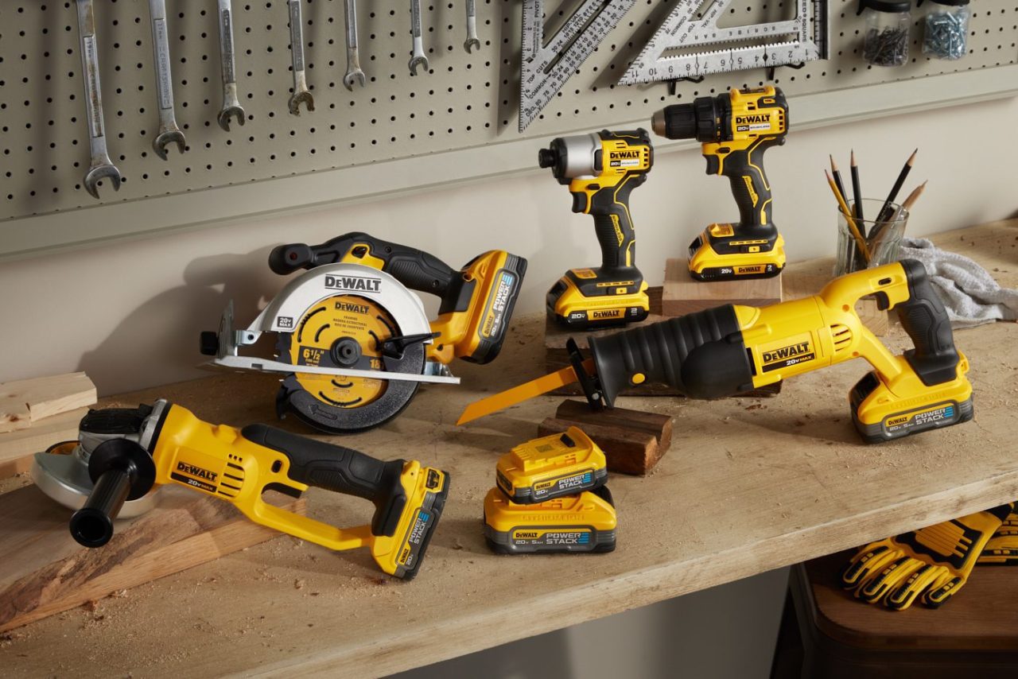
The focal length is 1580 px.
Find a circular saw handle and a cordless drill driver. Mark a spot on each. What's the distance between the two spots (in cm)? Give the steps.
Circular saw handle: pixel (369, 254), depth ≈ 162.0 cm
Cordless drill driver: pixel (613, 227), depth ≈ 167.6 cm
Difference in the image plane ≈ 25.7 cm
Depth difference = 167.6 - 162.0 = 5.6 cm
Distance = √(difference in the image plane² + depth difference²) = √(25.7² + 5.6²) = 26.3 cm
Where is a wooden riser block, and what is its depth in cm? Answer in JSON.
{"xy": [616, 434], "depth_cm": 151.8}
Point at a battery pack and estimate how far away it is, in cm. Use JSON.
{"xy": [551, 523], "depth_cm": 141.0}
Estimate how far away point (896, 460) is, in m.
1.533
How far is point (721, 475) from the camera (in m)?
1.518
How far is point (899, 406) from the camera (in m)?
1.543
